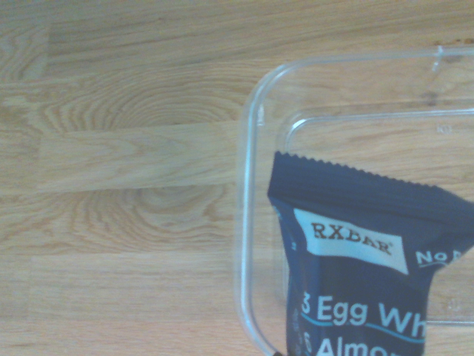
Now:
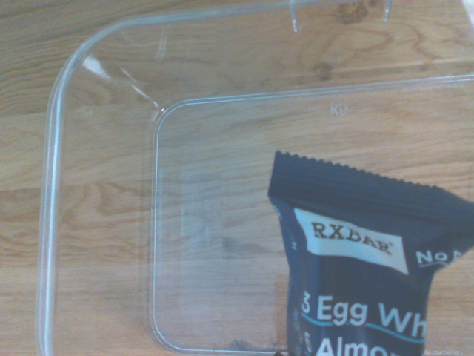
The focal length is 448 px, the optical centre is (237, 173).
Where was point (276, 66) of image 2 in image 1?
[390, 92]
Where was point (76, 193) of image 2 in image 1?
[217, 190]
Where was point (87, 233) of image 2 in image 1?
[227, 223]
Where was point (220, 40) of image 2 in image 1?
[341, 69]
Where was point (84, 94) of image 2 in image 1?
[223, 109]
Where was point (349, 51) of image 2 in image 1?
[452, 83]
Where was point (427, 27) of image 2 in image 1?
out of view
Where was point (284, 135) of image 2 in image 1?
[397, 148]
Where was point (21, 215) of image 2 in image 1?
[169, 207]
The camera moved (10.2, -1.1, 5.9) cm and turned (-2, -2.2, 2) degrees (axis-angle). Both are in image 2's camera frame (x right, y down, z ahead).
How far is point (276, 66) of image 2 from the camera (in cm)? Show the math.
Same point in image 1: (390, 92)
Lens distortion: small
Corrected for the turn = (390, 92) rotated by (2, 2.2, -2) degrees = (407, 69)
Parallax in x = 407 - 276 = 131 px
Pixels from centre = 407 - 237 = 170 px
Depth = (focal length * move right - pixels from centre * move ahead) / parallax = (448 * 10.2 - 170 * 5.9) / 131 = (4569.6 - 1003) / 131 = 3566.6 / 131 = 27.2 cm
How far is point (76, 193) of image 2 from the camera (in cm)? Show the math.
Same point in image 1: (217, 190)
Lens distortion: small
Corrected for the turn = (217, 190) rotated by (2, 2.2, -2) degrees = (235, 175)
Parallax in x = 235 - 76 = 159 px
Pixels from centre = 235 - 237 = -2 px
Depth = (focal length * move right - pixels from centre * move ahead) / parallax = (448 * 10.2 - (-2) * 5.9) / 159 = (4569.6 - (-11.8)) / 159 = 4581.4 / 159 = 28.8 cm
